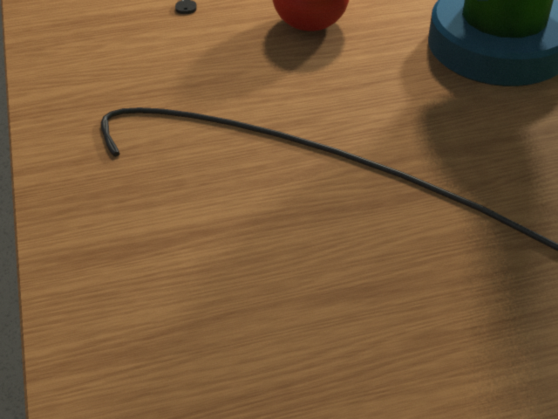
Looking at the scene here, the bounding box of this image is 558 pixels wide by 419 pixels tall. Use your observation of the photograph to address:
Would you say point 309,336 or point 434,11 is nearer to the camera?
point 309,336

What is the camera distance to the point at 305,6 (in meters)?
0.74

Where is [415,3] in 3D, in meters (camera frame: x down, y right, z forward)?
(-0.210, 0.140, 0.822)

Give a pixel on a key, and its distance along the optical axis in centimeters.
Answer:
(186, 7), 81.0 centimeters

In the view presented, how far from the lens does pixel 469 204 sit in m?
0.60

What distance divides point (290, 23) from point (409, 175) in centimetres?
22.5

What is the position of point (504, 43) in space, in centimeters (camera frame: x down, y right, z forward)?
(-14.6, 19.7, 70.4)

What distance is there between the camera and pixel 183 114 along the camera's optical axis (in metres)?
0.68

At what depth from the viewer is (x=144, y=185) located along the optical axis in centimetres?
62.3

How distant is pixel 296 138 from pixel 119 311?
0.21 m

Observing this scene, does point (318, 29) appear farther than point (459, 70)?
Yes

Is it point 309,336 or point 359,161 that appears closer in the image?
point 309,336

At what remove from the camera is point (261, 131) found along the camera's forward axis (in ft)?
2.19

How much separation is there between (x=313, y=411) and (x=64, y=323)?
0.570 ft

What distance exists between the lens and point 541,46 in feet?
2.30

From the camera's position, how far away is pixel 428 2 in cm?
82.5

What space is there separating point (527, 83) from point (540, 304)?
0.25m

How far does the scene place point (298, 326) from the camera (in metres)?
0.52
